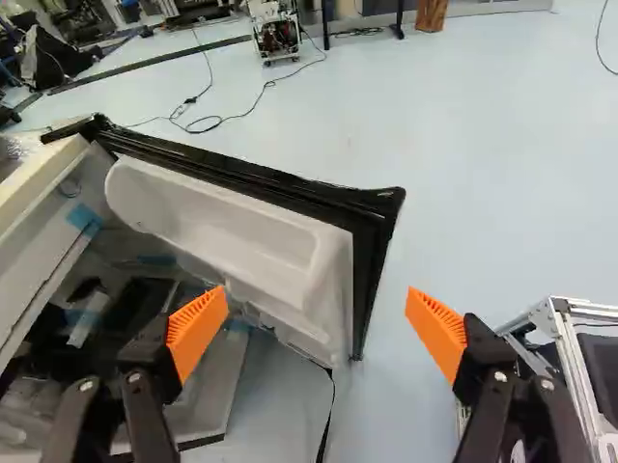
Prompt: Which sits closer to the camera, the surface at (445,298) or the surface at (508,231), in this frame?
Response: surface at (445,298)

Prompt: Which sits closer to the camera, the surface at (365,175) or the surface at (282,17), in this frame?
Response: surface at (365,175)

Prompt: Which sits closer to the camera, the surface at (313,382) or the surface at (164,30), in this frame?
Response: surface at (313,382)

Prompt: Work out how far the surface at (254,398) is from the camera's viewpoint. Measure in metres. Leave out the unit.
Response: 0.788

